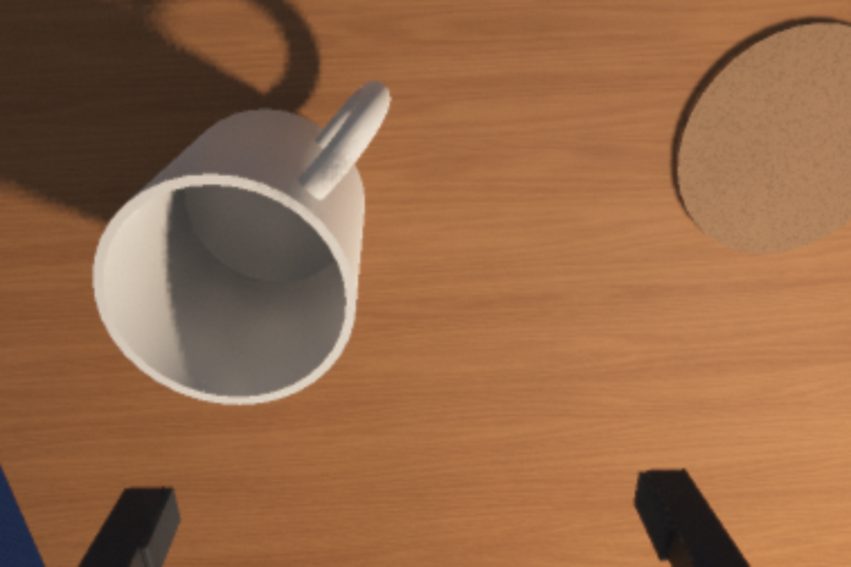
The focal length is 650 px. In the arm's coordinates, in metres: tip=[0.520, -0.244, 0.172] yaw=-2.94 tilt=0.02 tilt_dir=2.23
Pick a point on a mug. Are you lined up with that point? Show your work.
Mug: pixel (242, 255)
Where the gripper would land: (398, 227)
Error right in the image ≈ -0.071 m
Error up in the image ≈ -0.010 m
Image right, in the arm's axes = (cos(yaw), sin(yaw)) = (cos(-2.94), sin(-2.94)) = (-0.980, -0.200)
Image up, in the arm's axes = (-sin(yaw), cos(yaw)) = (0.200, -0.980)
Move = error right × image right + error up × image up = -0.071 × (-0.980, -0.200) + (-0.010) × (0.200, -0.980) = (0.068, 0.024) m
Target = tip + move = (0.520, -0.244) + (0.068, 0.024) = (0.588, -0.220) m
Length of the move = √(0.068² + 0.024²) = 0.072 m
Lined up (within 0.02 m)? 0.072 ≥ 0.02, so no
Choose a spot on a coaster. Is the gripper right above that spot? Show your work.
Coaster: pixel (791, 138)
Where the gripper would land: (398, 227)
Error right in the image ≈ 0.174 m
Error up in the image ≈ 0.039 m
Image right, in the arm's axes = (cos(yaw), sin(yaw)) = (cos(-2.94), sin(-2.94)) = (-0.980, -0.200)
Image up, in the arm's axes = (-sin(yaw), cos(yaw)) = (0.200, -0.980)
Move = error right × image right + error up × image up = 0.174 × (-0.980, -0.200) + 0.039 × (0.200, -0.980) = (-0.163, -0.073) m
Target = tip + move = (0.520, -0.244) + (-0.163, -0.073) = (0.357, -0.317) m
Length of the move = √((-0.163)² + (-0.073)²) = 0.179 m
Lined up (within 0.02 m)? 0.179 ≥ 0.02, so no
